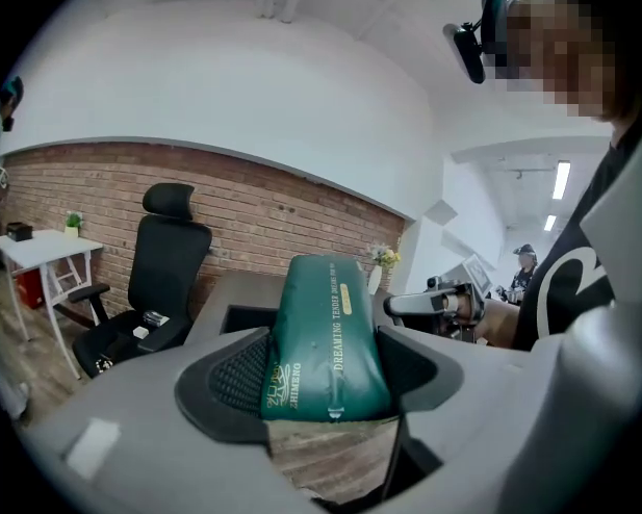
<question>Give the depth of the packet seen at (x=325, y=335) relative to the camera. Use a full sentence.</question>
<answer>Relative to the camera, the packet seen at (x=325, y=335) sits at a depth of 8.5 centimeters.</answer>
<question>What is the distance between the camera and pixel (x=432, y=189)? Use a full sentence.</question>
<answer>Looking through the camera, pixel (x=432, y=189) is about 111.9 centimeters away.</answer>
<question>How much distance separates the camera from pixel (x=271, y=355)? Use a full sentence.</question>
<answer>The depth at pixel (x=271, y=355) is 7.9 centimeters.</answer>
